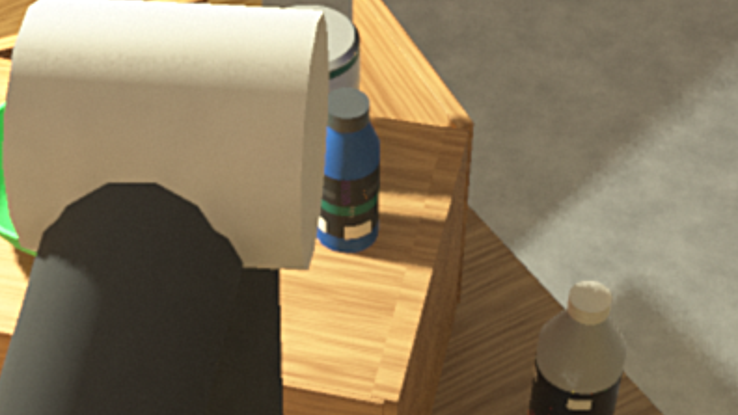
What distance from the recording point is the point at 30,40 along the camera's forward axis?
0.567 metres

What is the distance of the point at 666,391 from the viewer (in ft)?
7.696

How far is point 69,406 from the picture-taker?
21.13 inches

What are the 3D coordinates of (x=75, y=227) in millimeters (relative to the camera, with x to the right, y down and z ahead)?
(-109, 8, 561)

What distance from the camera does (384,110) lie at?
50.58 inches

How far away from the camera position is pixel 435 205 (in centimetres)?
108.4

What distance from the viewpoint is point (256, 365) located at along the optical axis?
652 mm

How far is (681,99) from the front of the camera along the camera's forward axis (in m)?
2.826

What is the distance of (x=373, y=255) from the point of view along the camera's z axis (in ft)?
3.443

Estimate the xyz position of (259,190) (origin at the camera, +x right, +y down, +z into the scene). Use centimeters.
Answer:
(-4.0, -0.6, 55.7)

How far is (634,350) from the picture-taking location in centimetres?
240.2
